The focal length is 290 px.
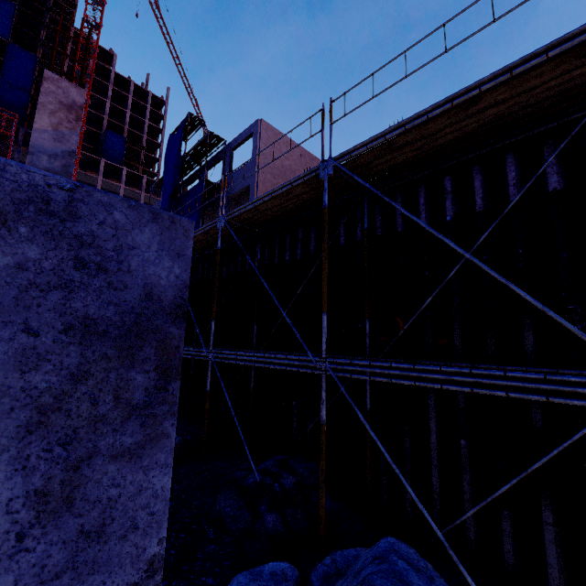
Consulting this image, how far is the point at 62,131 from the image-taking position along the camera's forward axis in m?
5.11

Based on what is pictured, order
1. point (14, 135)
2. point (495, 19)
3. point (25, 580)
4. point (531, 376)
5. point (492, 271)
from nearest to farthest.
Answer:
point (25, 580), point (531, 376), point (492, 271), point (495, 19), point (14, 135)

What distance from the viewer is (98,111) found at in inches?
2621

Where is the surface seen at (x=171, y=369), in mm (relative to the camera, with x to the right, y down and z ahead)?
(-462, 291, 1116)

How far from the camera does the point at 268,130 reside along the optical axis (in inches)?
824

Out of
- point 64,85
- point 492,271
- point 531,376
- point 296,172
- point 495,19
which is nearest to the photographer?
point 531,376

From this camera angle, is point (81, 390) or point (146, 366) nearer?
point (81, 390)

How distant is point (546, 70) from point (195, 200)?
21402mm

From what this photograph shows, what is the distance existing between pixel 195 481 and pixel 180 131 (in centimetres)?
2799

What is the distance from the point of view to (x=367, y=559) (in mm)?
2822

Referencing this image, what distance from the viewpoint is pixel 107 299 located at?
3.25 feet

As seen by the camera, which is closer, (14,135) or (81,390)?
(81,390)

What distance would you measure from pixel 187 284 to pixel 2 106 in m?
77.3

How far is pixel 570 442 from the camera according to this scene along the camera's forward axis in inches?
158

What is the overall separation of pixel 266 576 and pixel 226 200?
2207 centimetres

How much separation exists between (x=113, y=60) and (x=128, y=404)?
92800 millimetres

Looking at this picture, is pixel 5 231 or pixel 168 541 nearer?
pixel 5 231

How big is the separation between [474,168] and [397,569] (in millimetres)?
6021

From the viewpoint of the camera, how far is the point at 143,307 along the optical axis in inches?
42.0

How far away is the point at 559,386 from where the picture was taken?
303 centimetres

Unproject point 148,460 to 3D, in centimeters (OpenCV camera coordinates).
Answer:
(-51, 59, 103)

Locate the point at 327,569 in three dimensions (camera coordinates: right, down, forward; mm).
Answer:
(385, 3104, 3283)

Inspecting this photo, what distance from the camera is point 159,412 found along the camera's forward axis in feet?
3.51
